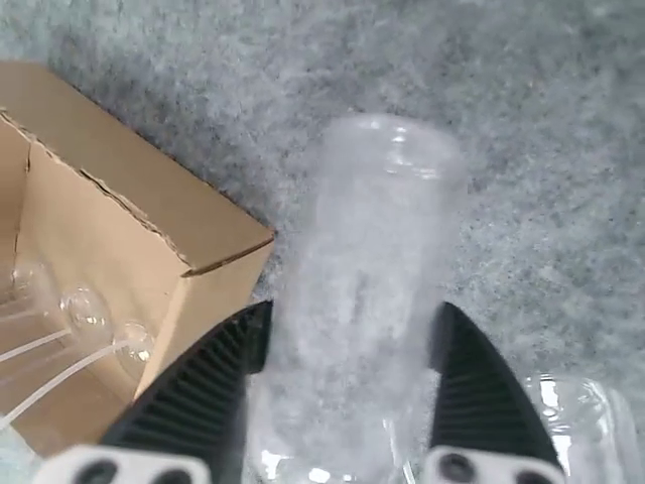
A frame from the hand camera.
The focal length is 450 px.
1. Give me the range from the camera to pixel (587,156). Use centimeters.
13.5 cm
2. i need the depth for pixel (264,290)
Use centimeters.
21.0 cm
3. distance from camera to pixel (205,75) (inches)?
7.8 in
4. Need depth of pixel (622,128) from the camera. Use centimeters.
12.9 cm
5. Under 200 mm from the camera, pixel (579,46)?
yep
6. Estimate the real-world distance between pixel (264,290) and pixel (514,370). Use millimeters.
110 mm
